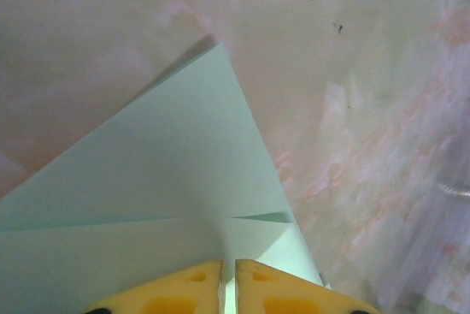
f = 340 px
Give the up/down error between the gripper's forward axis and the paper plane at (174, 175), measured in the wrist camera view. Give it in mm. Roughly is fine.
Up by 29 mm.
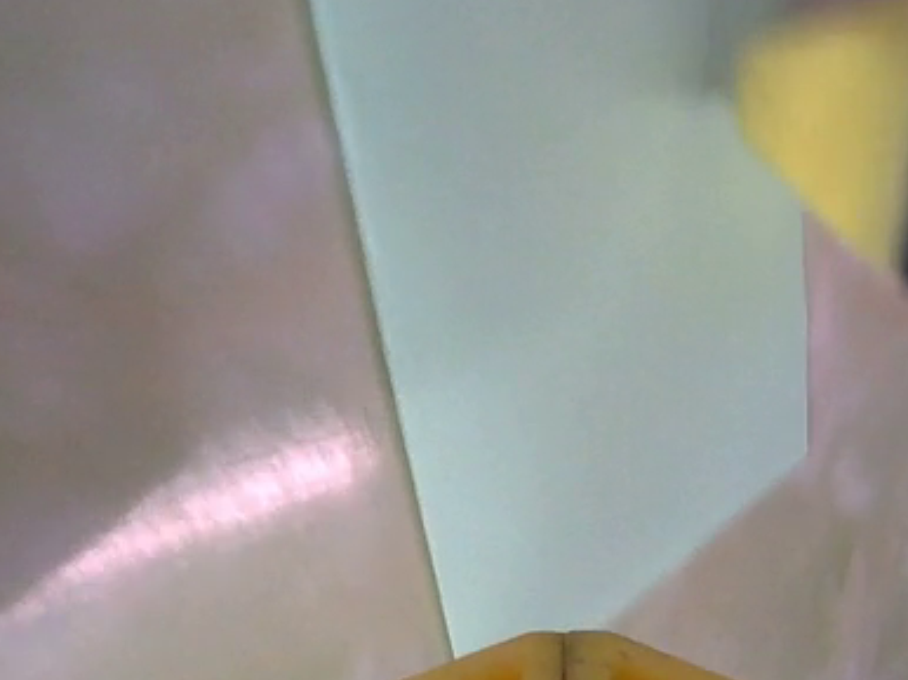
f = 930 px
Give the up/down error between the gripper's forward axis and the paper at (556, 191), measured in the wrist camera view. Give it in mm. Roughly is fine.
Up by 23 mm.
